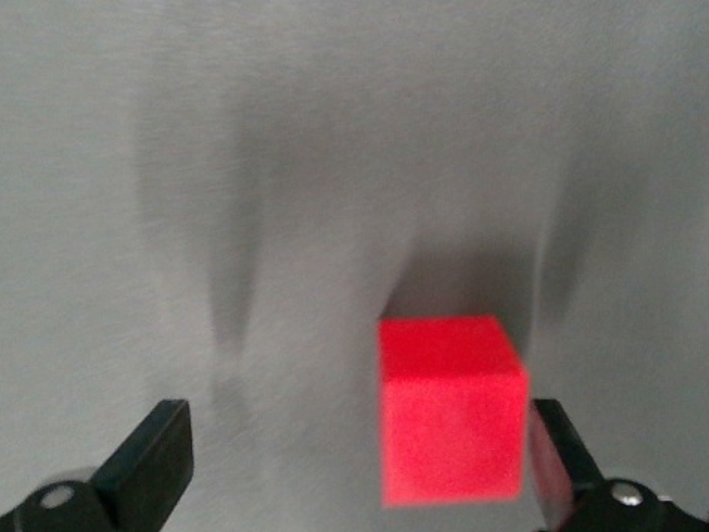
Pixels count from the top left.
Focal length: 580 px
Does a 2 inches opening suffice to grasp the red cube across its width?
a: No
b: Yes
b
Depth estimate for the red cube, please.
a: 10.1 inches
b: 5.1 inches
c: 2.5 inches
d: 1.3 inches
b
